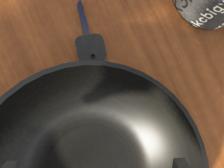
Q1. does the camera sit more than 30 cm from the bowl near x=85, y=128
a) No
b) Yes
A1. a

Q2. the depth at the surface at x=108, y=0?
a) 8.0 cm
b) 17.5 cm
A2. b

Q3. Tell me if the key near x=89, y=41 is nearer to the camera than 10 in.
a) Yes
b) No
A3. a

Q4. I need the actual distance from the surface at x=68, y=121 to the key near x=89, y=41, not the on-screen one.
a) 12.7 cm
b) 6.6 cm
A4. b

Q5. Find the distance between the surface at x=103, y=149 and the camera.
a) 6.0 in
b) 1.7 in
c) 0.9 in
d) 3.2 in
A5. a

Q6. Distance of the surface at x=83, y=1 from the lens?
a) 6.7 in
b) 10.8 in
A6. a

